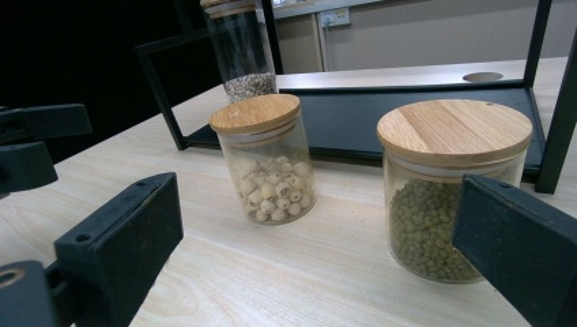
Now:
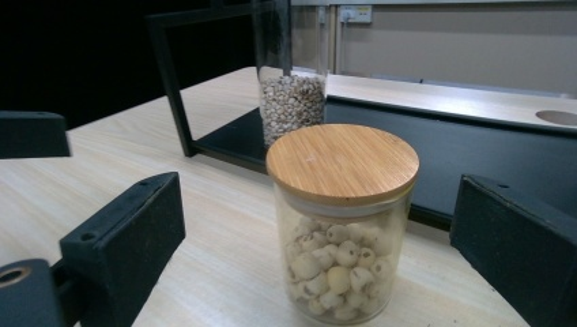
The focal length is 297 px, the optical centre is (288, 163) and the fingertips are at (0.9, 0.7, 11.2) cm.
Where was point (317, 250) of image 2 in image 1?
[257, 177]
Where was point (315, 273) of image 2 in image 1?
[252, 189]
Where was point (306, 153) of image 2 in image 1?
[233, 112]
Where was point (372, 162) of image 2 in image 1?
[269, 109]
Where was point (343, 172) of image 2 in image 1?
[250, 116]
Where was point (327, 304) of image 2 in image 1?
[263, 209]
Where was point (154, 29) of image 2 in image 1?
[141, 56]
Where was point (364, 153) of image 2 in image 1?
[267, 106]
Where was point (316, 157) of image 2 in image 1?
[238, 112]
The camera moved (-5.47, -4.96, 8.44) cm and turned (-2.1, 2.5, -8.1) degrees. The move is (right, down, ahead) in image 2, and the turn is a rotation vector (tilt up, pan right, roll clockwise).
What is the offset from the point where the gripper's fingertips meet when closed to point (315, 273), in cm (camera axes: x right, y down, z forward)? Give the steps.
Match in image 1: (252, 189)
Lens distortion: small
With the camera's turn undone = (252, 189) rotated by (2.1, -2.5, 8.1) degrees = (236, 172)
Parallax in y = 172 - 273 = -101 px
Pixels from centre = 172 - 163 = 9 px
Depth = (focal length * move down - pixels from centre * move ahead) / parallax = (297 * (-4.96) - 9 * 8.44) / (-101) = (-1473.12 - 75.96) / (-101) = -1549.08 / (-101) = 15.3 cm
Right of the camera = (x - centre x) * depth / focal length = (315 - 288) * 15.3 / 297 = 1.4 cm
Down from the camera = (y - centre y) * depth / focal length = (273 - 163) * 15.3 / 297 = 5.7 cm
From the fingertips = (right, down, depth) - fingertips = (1.4, 5.7, 15.3) - (0.9, 0.7, 11.2) = (0.5, 5.0, 4.1) cm
Would closing now pinch that exact spot? no
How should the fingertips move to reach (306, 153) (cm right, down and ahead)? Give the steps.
Match in image 1: (233, 112)
Lens distortion: small
With the camera's turn undone = (233, 112) rotated by (2.1, -2.5, 8.1) degrees = (228, 92)
Parallax in x = 228 - 306 = -78 px
Pixels from centre = 228 - 288 = -60 px
Depth = (focal length * move right - pixels from centre * move ahead) / parallax = (297 * (-5.47) - (-60) * 8.44) / (-78) = (-1624.59 - (-506.4)) / (-78) = -1118.19 / (-78) = 14.3 cm
Right of the camera = (x - centre x) * depth / focal length = (306 - 288) * 14.3 / 297 = 0.9 cm
Down from the camera = (y - centre y) * depth / focal length = (153 - 163) * 14.3 / 297 = -0.5 cm
From the fingertips = (right, down, depth) - fingertips = (0.9, -0.5, 14.3) - (0.9, 0.7, 11.2) = (0.0, -1.2, 3.1) cm
Would closing now pinch that exact spot? no
